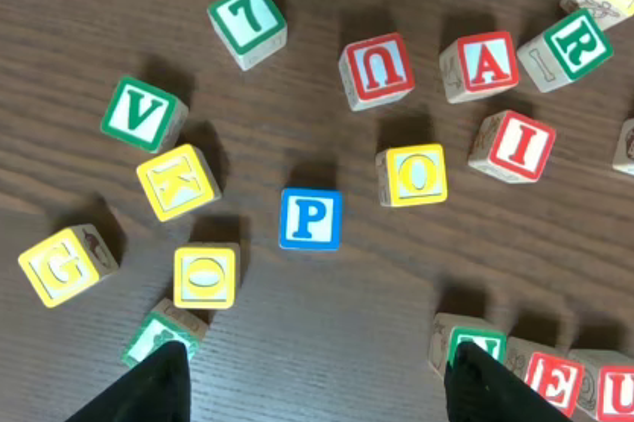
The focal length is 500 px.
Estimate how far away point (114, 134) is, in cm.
24.1
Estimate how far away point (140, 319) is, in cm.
27.2
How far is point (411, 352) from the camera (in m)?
0.282
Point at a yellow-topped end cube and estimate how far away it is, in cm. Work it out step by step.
Position in the image: (206, 263)
Edges: (206, 245), (206, 308)
Span in the image = 308 − 245 = 63 px
Actual span ≈ 3.2 cm
Distance from the camera = focal length × actual span / span in the image = 500 × 3.2 / 63 = 25.4 cm
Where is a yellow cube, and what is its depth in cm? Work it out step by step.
Position in the image: (70, 261)
Edges: (52, 237), (84, 290)
Span in the image = √((84 − 52)² + (290 − 237)²) = 62 px
Actual span ≈ 3.0 cm
Distance from the camera = focal length × actual span / span in the image = 500 × 3.0 / 62 = 24.2 cm
